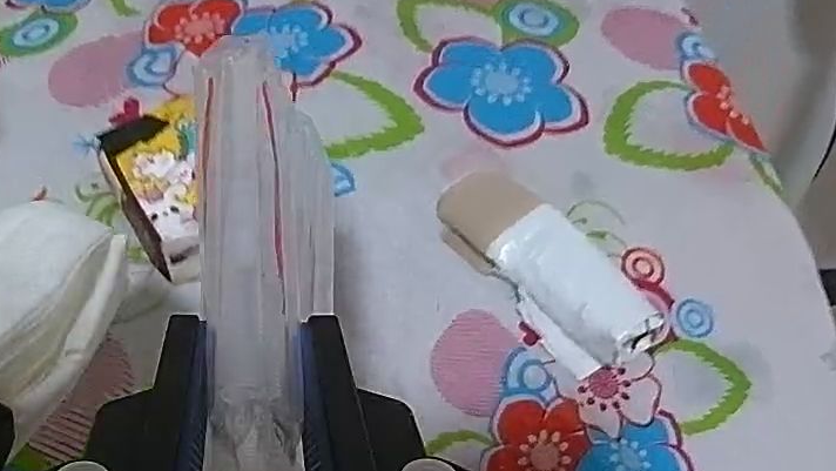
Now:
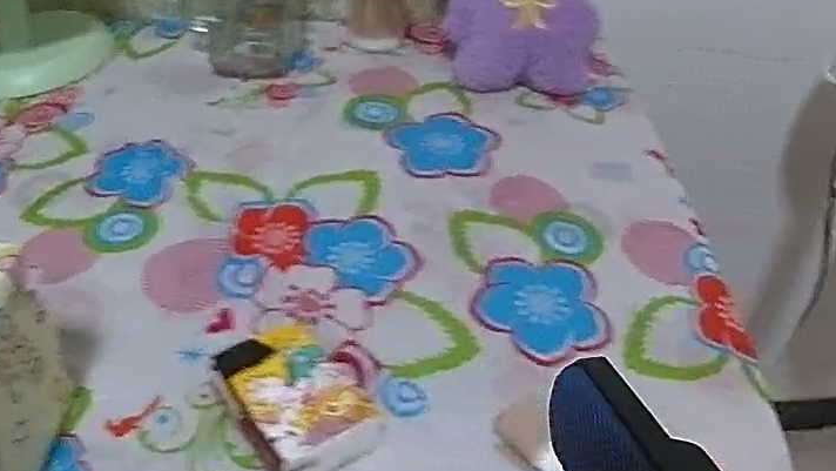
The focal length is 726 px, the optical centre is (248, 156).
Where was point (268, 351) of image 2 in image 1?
[161, 125]
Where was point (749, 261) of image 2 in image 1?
[761, 108]
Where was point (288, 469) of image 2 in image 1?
[170, 254]
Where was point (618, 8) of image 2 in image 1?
out of view
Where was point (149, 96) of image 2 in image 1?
out of view
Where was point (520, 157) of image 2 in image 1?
out of view
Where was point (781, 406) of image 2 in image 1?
hidden
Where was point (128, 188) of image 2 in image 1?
out of view
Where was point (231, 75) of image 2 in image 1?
out of view
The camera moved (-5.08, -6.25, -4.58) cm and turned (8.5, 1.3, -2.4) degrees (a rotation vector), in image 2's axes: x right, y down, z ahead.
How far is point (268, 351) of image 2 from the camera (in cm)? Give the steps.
Same point in image 1: (161, 125)
Lens distortion: small
With the camera's turn undone = (161, 125) rotated by (-8.5, -1.3, 2.4) degrees = (143, 229)
Disparity in x = 143 - 268 = -125 px
Pixels from centre = 143 - 248 = -105 px
Depth = (focal length · move right - pixels from centre · move ahead) / disparity = (726 · (-5.08) - (-105) · (-4.58)) / (-125) = (-3688.08 - 480.9) / (-125) = -4168.98 / (-125) = 33.4 cm
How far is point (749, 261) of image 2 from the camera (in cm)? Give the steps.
Same point in image 1: (761, 108)
Lens distortion: too large to triangulate
Estimated depth ≈ 78.3 cm
